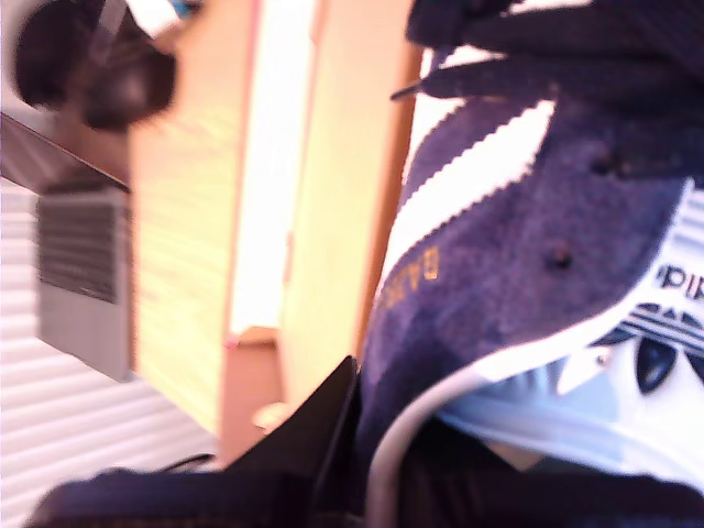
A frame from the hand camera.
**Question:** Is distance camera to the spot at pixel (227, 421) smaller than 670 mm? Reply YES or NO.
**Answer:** YES

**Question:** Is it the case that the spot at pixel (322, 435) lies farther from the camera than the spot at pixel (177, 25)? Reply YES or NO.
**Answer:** NO

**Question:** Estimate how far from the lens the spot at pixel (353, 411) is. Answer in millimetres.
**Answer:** about 106 mm

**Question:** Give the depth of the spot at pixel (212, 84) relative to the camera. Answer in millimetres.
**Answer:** about 468 mm

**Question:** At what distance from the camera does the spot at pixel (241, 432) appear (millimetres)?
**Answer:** about 317 mm

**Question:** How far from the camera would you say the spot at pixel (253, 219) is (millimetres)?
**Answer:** about 381 mm

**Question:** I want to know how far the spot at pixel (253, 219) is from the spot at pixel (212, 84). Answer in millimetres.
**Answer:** about 169 mm

